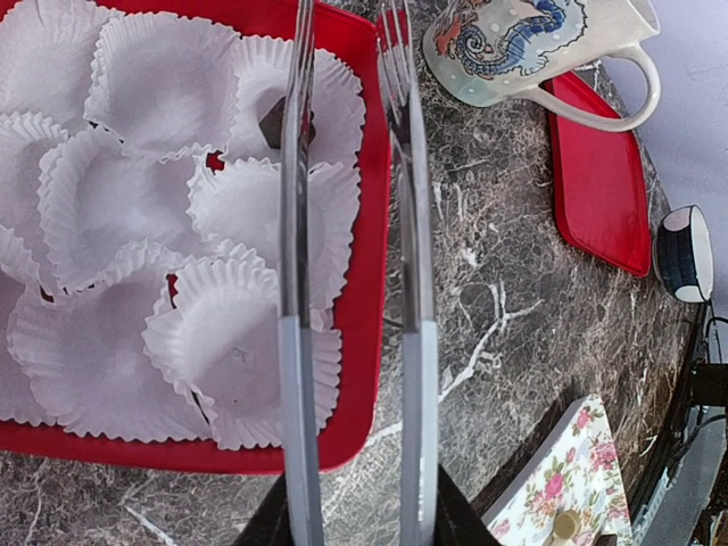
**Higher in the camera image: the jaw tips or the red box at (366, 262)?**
the red box at (366, 262)

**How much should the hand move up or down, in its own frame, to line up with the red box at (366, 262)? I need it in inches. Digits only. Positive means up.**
1.2

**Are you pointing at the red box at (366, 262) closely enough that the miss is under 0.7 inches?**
no

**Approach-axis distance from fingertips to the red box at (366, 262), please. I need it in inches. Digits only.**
3.0

